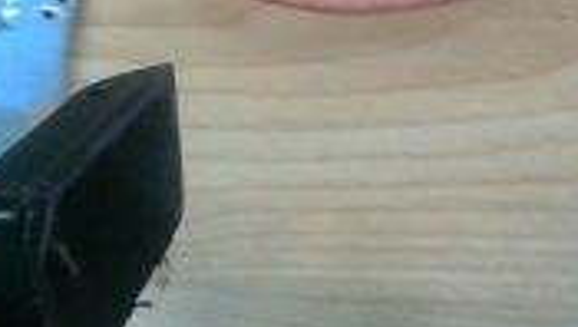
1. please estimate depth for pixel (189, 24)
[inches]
7in
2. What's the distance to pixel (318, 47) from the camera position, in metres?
0.18m
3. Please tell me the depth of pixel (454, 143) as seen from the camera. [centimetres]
16cm
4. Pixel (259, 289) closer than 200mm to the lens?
yep
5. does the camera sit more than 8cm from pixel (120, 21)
yep
